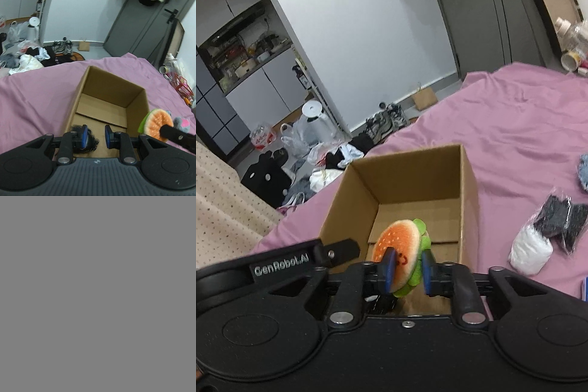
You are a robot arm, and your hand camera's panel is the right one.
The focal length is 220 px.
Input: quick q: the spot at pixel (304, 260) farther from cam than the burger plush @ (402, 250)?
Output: No.
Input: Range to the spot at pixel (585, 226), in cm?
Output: 18.7 cm.
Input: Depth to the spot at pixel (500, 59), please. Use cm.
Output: 101.6 cm.
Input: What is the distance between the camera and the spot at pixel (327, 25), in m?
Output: 0.887 m.
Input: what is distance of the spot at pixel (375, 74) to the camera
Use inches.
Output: 46.7 in.
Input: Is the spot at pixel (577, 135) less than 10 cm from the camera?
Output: No.
